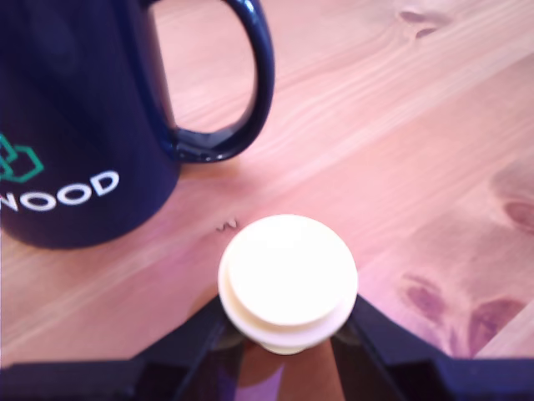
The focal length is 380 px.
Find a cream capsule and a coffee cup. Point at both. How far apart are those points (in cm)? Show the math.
Cream capsule: pixel (288, 281), depth ≈ 9.8 cm
Coffee cup: pixel (76, 124), depth ≈ 9.9 cm
Difference in the image plane ≈ 6.9 cm
Depth difference = 9.9 - 9.8 = 0.1 cm
Total distance = sqrt(difference in the image plane^2 + depth difference^2) = sqrt(6.9^2 + 0.1^2) = 6.9 cm
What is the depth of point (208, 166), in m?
0.169
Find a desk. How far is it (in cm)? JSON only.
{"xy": [435, 124], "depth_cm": 19.2}
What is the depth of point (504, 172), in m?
0.178
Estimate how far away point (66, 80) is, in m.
0.089
